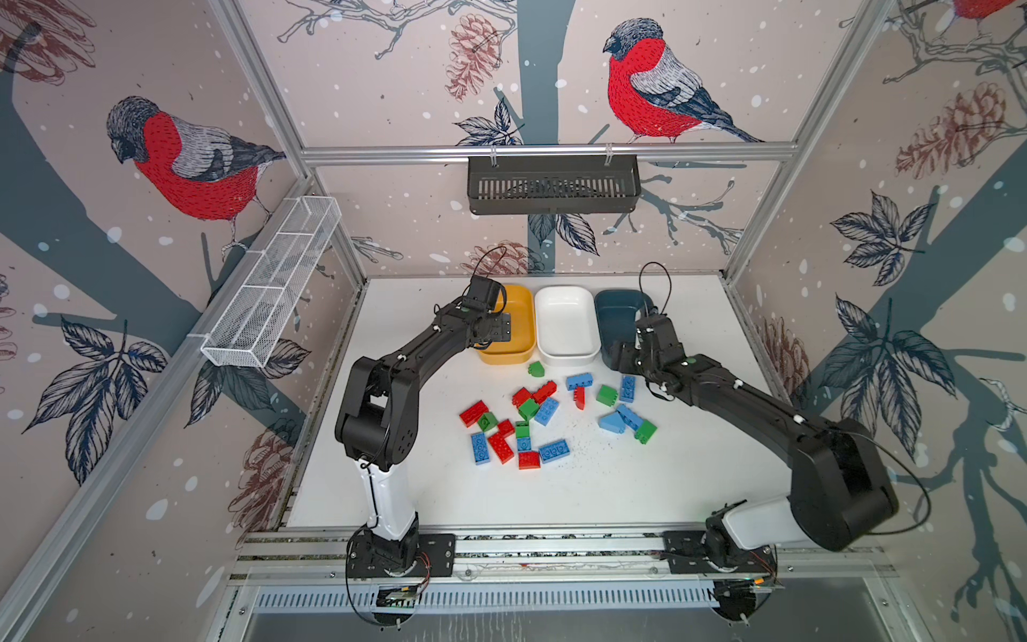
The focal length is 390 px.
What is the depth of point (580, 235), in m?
1.180
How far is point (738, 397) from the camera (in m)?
0.551
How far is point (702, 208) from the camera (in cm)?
109.5
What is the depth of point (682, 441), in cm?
88.3
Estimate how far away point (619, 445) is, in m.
0.891
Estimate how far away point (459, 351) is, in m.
0.675
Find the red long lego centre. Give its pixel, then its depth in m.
(549, 389), 0.952 m
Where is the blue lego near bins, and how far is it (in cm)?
(574, 382), 97.1 cm
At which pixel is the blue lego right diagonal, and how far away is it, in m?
(632, 418), 0.903 m
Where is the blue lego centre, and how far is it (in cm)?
(545, 414), 92.6 cm
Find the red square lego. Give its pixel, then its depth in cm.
(522, 395), 95.3 cm
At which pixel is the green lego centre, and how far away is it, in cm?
(529, 409), 91.7 cm
